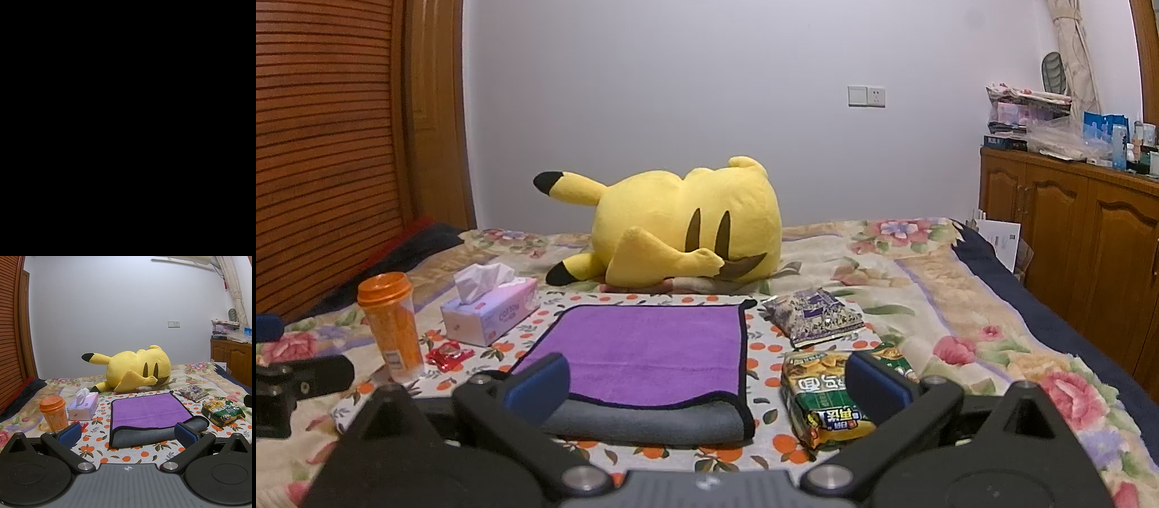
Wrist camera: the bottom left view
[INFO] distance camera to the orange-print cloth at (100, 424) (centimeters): 49.0
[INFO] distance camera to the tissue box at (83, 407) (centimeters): 51.0
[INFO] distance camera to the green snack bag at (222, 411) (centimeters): 41.2
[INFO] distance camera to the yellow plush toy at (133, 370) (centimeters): 79.7
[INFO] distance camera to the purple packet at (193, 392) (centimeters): 61.4
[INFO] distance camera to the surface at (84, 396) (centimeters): 55.9
